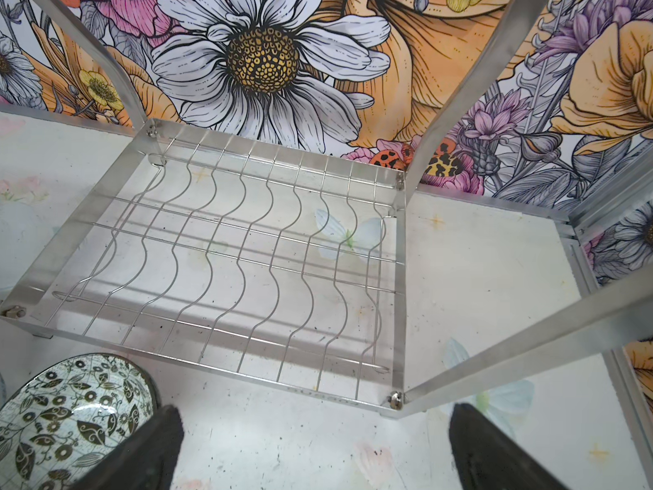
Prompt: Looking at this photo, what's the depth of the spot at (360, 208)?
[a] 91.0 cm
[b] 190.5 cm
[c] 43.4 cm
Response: c

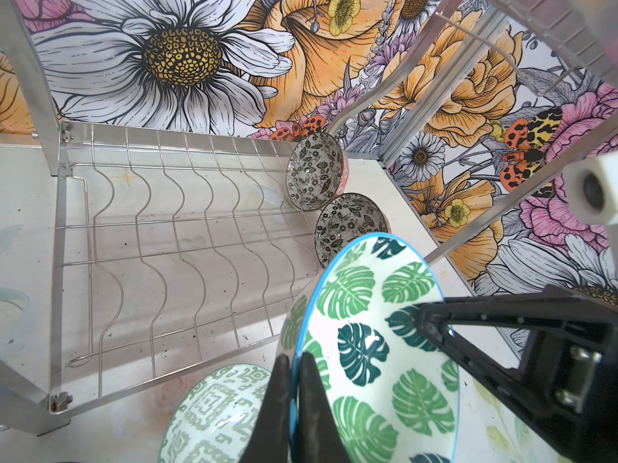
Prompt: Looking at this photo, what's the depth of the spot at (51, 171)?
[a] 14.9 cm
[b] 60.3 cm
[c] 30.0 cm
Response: c

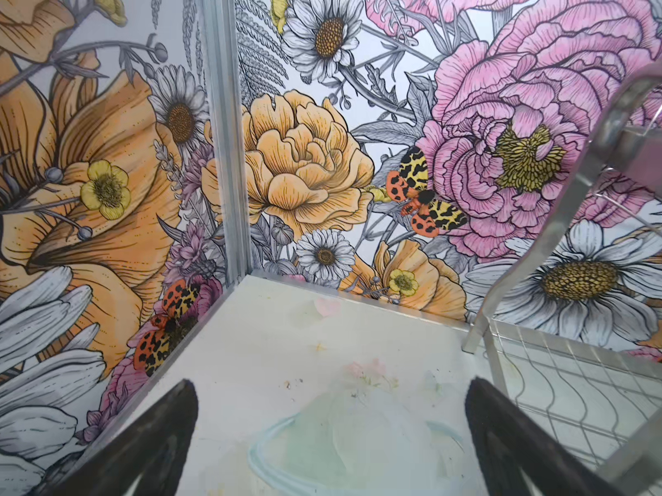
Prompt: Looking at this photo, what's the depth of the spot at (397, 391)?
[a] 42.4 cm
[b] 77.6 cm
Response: a

